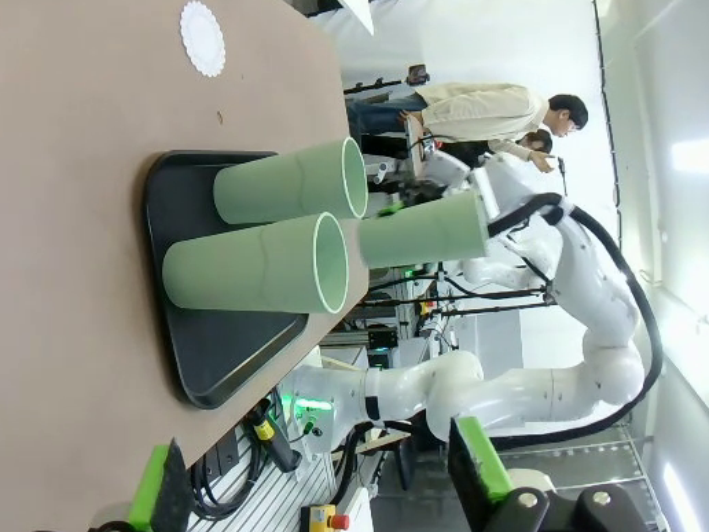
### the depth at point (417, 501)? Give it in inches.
That's 127.3 in.

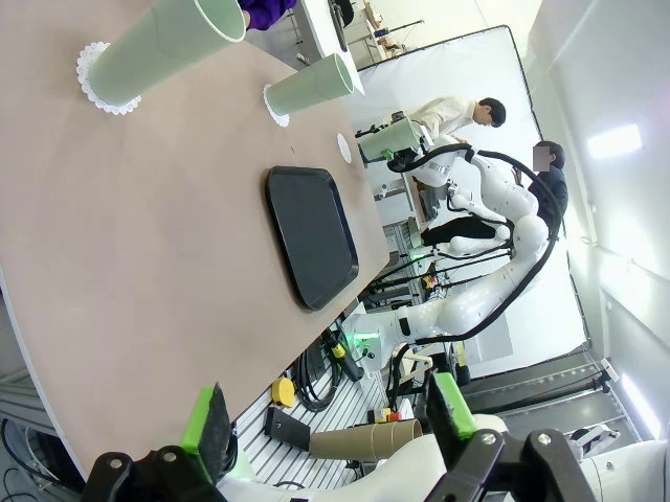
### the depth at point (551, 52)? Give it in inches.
That's 147.6 in.

